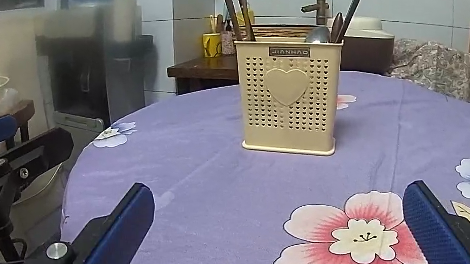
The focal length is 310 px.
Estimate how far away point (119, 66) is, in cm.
102.2
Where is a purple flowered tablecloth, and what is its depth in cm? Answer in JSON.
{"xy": [277, 200], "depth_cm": 32.0}
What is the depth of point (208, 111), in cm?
60.3
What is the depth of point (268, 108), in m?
0.423
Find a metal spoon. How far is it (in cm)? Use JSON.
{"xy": [318, 33], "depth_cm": 44.6}
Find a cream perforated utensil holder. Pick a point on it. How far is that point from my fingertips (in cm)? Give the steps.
Where the fingertips would meet: pixel (280, 181), depth: about 12.9 cm
Cream perforated utensil holder: pixel (289, 99), depth: about 41.1 cm
Forward = object depth - fingertip depth = 41.1 - 12.9 = 28.2 cm
Right of the fingertips: about 1.4 cm
Down from the fingertips: about -3.2 cm
Straight-line distance = sqrt(forward^2 + right^2 + down^2) = sqrt(28.2^2 + 1.4^2 + (-3.2)^2) = 28.4 cm
